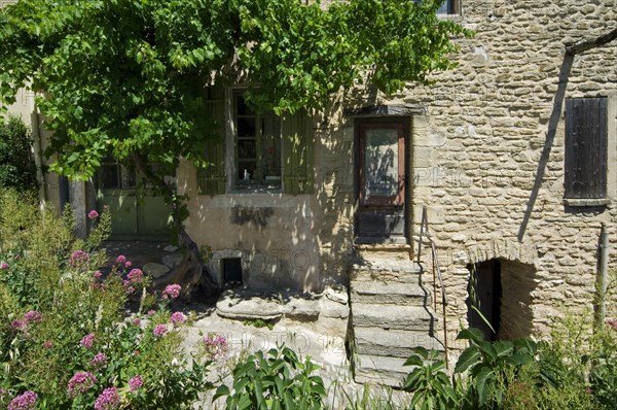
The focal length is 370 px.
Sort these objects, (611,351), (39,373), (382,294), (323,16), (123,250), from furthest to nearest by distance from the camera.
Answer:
(123,250)
(382,294)
(323,16)
(611,351)
(39,373)

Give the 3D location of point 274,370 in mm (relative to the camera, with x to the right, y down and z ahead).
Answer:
(-256, 1225, 2773)

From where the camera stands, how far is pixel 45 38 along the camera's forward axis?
4.29 metres

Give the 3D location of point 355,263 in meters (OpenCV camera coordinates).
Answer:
(0.70, 0.87, 5.60)

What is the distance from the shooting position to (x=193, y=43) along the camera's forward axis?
409 cm

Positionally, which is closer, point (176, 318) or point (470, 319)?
point (176, 318)

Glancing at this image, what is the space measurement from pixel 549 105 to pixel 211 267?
5571mm

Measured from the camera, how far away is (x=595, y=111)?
17.9 feet

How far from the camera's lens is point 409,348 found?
4.34m

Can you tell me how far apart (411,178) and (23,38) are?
5265mm

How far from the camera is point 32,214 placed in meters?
4.27

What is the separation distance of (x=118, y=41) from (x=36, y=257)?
2266 millimetres

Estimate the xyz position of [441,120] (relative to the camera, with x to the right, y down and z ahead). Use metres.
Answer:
(1.98, -1.26, 5.55)

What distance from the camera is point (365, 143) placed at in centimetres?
588

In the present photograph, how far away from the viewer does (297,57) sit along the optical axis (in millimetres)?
4094

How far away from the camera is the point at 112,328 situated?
2832mm

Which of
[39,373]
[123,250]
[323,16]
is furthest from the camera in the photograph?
[123,250]

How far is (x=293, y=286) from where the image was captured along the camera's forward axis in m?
5.74

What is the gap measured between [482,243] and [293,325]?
3.09 meters

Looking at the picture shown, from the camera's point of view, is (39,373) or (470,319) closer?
(39,373)

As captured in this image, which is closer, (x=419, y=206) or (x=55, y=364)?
(x=55, y=364)

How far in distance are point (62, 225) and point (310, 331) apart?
3.22 metres

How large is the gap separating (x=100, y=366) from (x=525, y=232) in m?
5.67
